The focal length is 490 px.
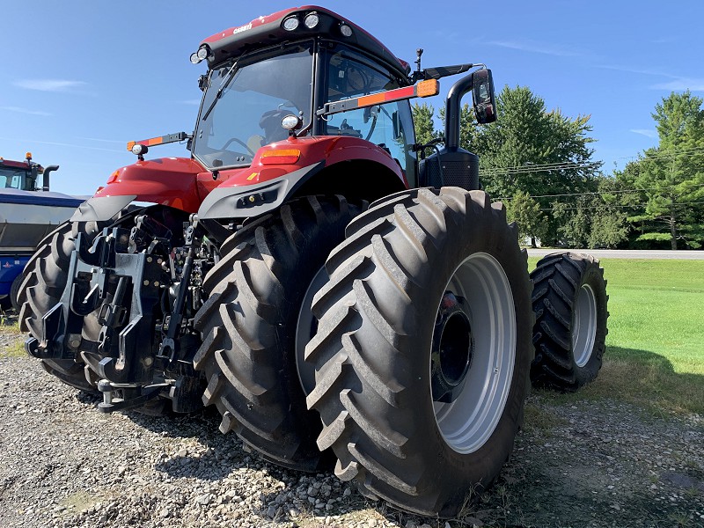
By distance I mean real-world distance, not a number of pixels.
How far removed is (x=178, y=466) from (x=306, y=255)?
1.40 meters

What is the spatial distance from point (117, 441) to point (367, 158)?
2.27 m

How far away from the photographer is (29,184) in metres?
10.5

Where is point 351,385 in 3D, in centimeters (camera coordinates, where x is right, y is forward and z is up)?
(0, 183, -46)

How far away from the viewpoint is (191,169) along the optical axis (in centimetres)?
321

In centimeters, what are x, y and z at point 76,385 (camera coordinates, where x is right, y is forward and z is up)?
(-200, 353, -88)

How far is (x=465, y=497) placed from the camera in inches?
84.4

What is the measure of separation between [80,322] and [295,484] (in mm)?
1478

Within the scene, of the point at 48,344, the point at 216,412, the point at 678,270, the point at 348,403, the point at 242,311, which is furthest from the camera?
the point at 678,270

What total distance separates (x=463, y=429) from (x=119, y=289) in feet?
6.32

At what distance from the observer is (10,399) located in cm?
375

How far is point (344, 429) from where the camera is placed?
5.94 feet

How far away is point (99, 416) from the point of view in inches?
135

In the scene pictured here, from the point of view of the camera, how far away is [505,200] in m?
46.3

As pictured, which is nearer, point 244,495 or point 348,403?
point 348,403

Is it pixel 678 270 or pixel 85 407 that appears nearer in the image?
pixel 85 407

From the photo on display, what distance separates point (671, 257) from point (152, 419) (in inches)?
1213

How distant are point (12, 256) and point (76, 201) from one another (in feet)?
4.59

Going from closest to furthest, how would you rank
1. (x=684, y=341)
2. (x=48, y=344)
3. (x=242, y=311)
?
(x=242, y=311) → (x=48, y=344) → (x=684, y=341)

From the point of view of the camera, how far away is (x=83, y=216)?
295cm

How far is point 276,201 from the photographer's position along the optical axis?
2.17 metres

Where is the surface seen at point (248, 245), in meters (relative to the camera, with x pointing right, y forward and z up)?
(-0.48, 2.25, 0.09)

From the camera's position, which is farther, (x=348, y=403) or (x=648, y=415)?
(x=648, y=415)
